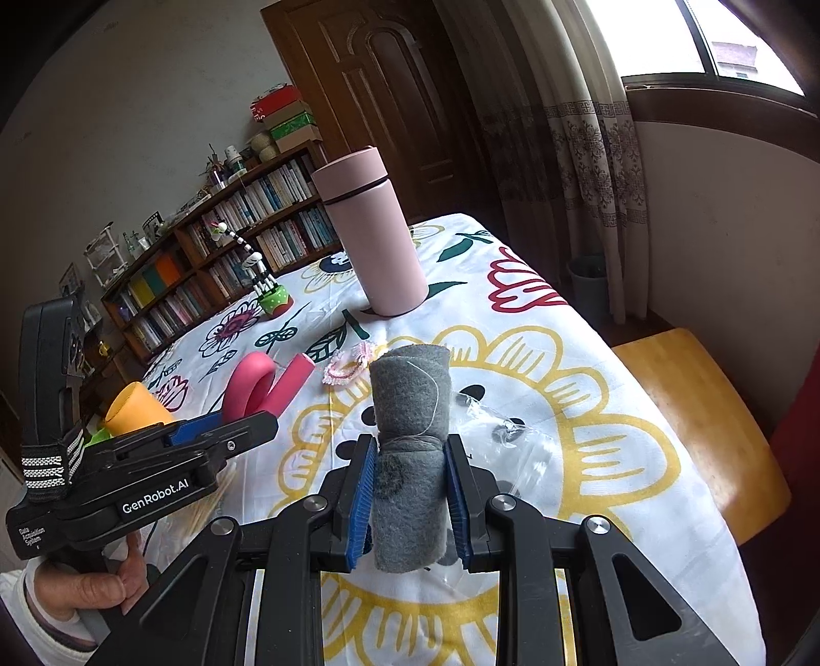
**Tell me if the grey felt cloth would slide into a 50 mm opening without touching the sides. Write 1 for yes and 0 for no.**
1

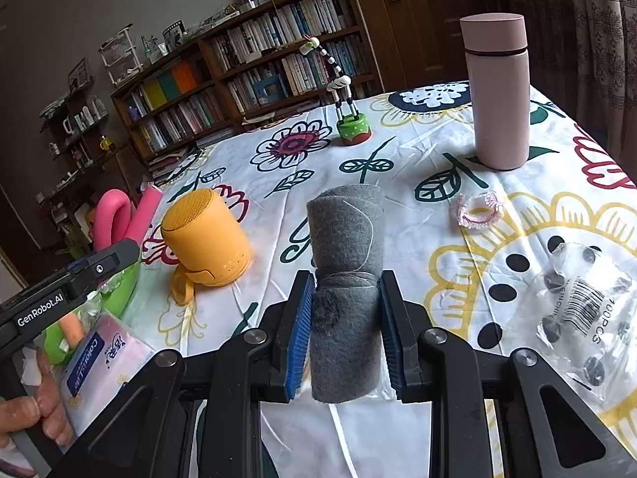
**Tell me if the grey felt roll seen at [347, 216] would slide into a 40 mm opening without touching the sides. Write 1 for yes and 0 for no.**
1

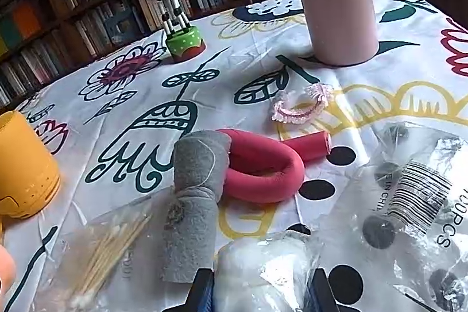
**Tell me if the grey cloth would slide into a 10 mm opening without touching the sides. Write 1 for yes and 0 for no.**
0

